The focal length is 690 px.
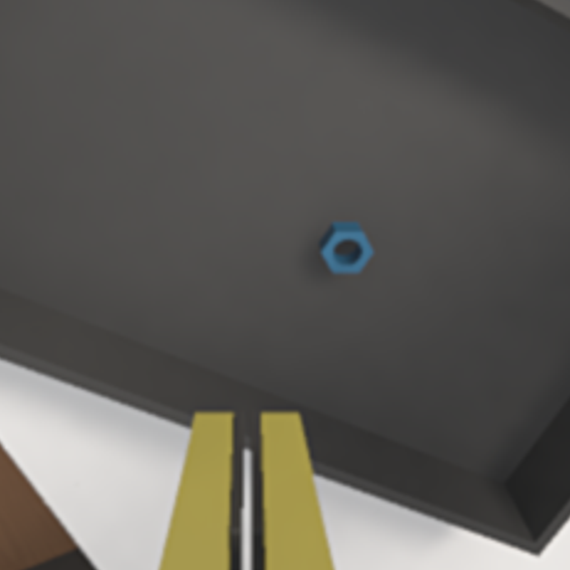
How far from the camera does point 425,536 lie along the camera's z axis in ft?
1.082

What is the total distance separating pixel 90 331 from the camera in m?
0.256

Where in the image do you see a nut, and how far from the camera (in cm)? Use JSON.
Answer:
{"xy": [349, 260], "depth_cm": 25.3}

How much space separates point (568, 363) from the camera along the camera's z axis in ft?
0.947

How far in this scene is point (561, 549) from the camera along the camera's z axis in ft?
1.116

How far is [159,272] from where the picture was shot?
0.254 m

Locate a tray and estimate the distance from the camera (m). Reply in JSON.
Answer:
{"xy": [262, 95], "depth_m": 0.226}

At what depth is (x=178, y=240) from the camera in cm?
24.8

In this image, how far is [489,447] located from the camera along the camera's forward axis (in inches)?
12.01

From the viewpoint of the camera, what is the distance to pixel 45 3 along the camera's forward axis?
20.6 cm
